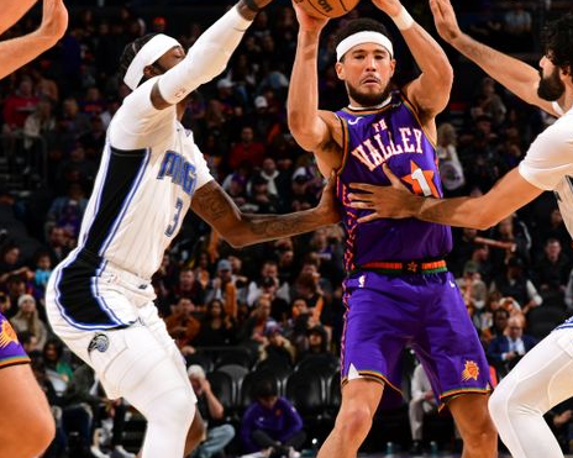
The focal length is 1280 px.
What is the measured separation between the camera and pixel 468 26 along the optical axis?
68.3ft

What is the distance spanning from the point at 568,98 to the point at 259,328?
1030 centimetres

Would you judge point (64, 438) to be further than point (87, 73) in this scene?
No

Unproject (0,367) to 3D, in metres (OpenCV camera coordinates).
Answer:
(-0.98, 0.47, 4.42)

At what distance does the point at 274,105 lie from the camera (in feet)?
66.6

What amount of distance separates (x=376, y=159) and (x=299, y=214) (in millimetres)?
484

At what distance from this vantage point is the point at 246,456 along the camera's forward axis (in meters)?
14.0

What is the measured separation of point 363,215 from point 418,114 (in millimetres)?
620

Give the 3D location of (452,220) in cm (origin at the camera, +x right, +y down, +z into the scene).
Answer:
(70, -4, 533)

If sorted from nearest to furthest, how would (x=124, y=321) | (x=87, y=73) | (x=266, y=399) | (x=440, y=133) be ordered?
(x=124, y=321)
(x=266, y=399)
(x=440, y=133)
(x=87, y=73)

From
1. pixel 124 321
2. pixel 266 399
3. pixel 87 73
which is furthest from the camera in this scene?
pixel 87 73

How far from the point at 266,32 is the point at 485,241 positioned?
7.32 m

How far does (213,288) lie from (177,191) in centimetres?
1074

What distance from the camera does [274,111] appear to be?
20.0 meters

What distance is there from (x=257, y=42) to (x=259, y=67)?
55 centimetres

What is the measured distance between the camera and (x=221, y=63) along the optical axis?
5217mm

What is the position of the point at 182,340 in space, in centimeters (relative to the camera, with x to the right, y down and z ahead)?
(-124, 132, 1521)

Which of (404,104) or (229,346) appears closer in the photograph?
(404,104)

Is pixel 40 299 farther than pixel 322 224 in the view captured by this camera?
Yes

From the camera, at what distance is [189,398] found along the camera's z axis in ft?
17.3

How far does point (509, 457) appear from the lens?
13688mm

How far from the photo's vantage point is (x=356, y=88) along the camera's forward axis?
6.07 meters

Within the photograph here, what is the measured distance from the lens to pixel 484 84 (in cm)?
2000
